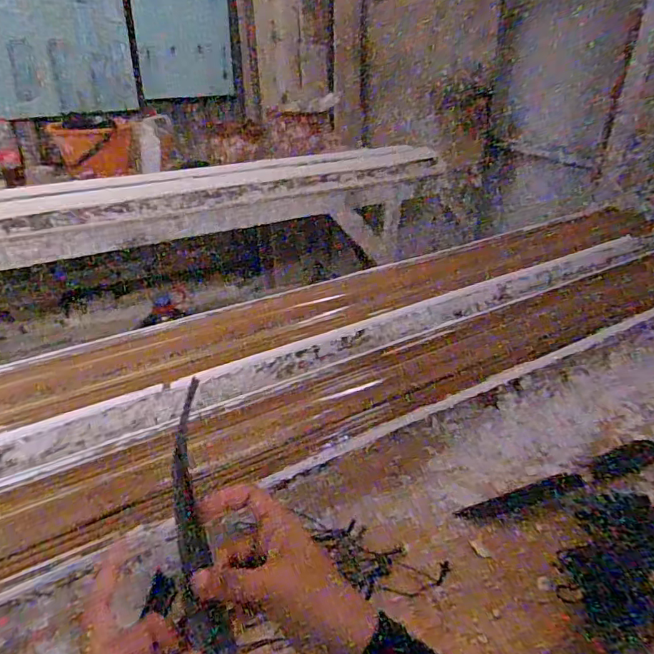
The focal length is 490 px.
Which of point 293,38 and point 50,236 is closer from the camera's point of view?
point 50,236

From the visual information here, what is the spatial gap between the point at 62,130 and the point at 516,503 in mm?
1855

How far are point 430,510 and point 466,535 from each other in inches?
1.61

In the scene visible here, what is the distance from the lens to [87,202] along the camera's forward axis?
1.301m

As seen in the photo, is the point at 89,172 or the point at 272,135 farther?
the point at 272,135

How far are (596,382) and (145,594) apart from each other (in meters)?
0.627

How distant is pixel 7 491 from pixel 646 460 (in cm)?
67.9

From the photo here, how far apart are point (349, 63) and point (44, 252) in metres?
1.708

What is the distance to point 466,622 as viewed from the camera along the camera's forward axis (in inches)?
17.57

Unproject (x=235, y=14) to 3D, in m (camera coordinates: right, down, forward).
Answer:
(-0.444, -1.515, 2.255)

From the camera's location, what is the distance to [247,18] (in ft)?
7.416

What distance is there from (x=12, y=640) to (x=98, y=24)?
2.400m

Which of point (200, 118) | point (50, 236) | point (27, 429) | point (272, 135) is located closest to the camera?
point (27, 429)

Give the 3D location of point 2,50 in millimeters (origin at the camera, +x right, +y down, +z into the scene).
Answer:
(-1359, -1160, 1886)

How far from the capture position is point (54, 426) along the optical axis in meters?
0.553

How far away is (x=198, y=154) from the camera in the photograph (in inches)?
72.20

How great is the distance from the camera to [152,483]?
19.93 inches

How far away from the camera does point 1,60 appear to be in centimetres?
189.0

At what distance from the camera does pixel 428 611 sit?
445mm

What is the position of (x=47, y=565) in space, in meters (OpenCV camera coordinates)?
(-0.253, 0.214, 0.441)

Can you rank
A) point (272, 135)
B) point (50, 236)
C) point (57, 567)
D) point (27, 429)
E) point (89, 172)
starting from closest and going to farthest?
1. point (57, 567)
2. point (27, 429)
3. point (50, 236)
4. point (89, 172)
5. point (272, 135)

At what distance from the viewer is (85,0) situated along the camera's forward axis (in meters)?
1.971

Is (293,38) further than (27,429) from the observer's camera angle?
Yes
